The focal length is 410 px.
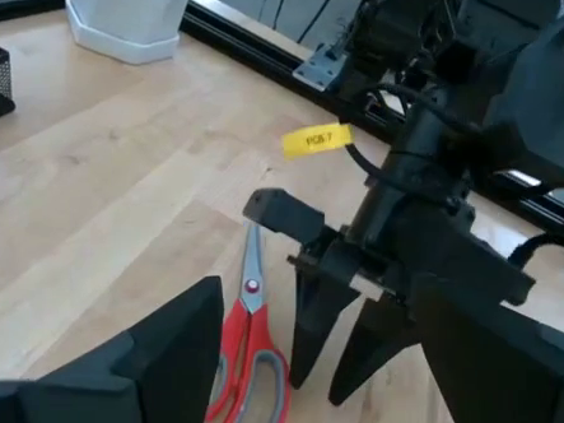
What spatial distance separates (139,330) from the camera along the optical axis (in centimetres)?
7.4

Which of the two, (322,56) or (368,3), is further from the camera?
(322,56)

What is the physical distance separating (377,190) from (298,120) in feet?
0.99

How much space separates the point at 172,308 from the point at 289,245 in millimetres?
281

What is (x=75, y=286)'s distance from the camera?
0.867 ft

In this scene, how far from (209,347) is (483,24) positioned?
0.24 metres

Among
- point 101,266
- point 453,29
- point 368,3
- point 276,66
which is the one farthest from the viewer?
point 276,66

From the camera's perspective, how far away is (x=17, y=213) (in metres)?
0.29

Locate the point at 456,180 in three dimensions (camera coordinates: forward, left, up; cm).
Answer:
(23.2, -9.8, 1.7)

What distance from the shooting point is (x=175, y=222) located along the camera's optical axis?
0.33m

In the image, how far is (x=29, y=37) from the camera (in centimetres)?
44.0

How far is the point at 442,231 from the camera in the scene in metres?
0.20

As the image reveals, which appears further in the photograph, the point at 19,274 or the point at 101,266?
the point at 101,266

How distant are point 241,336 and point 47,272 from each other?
0.13m

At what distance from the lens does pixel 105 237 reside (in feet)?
0.98

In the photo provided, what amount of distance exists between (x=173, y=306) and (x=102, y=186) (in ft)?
0.91

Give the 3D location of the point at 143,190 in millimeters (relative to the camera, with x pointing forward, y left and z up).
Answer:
(345, 117, 18)

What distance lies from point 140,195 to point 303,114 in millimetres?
273

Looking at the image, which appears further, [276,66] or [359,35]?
[276,66]

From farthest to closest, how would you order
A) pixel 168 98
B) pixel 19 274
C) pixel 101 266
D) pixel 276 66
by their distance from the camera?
1. pixel 276 66
2. pixel 168 98
3. pixel 101 266
4. pixel 19 274

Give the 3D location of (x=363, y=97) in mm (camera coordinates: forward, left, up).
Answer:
(574, -113, 158)

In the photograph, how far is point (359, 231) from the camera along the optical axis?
23.8cm

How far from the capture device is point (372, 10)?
48.7 cm
